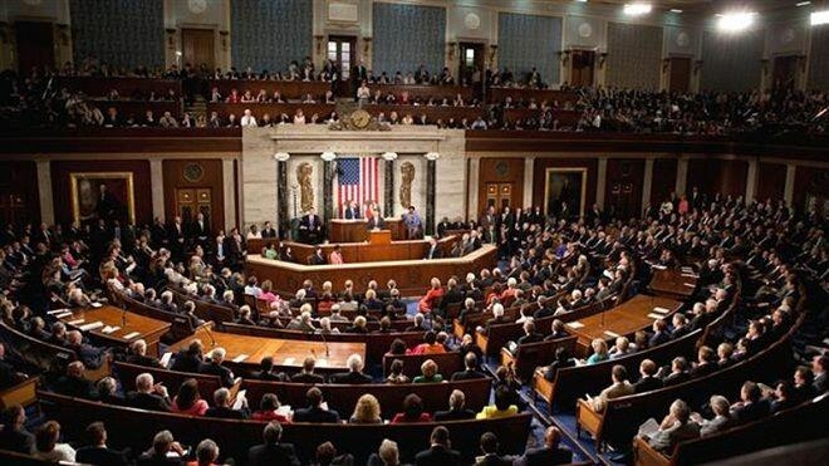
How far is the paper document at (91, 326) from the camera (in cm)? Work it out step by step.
Edge pixels: (79, 328), (103, 323)
Real span ≈ 38.1 cm
Apparent span = sqrt((103 - 79)^2 + (328 - 323)^2) = 25 px
Focal length ≈ 620 px
Distance = focal length * real span / apparent span = 620 * 38.1 / 25 = 944.9 cm
